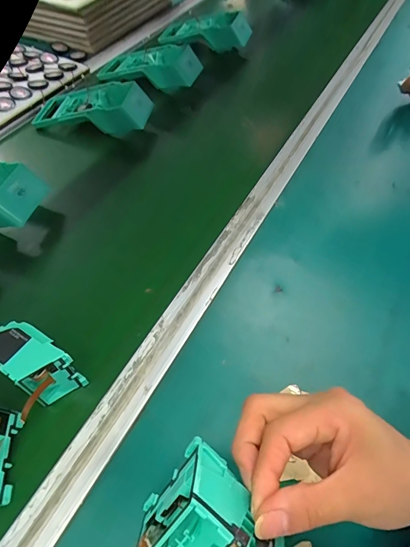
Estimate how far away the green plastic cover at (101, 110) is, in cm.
60.4
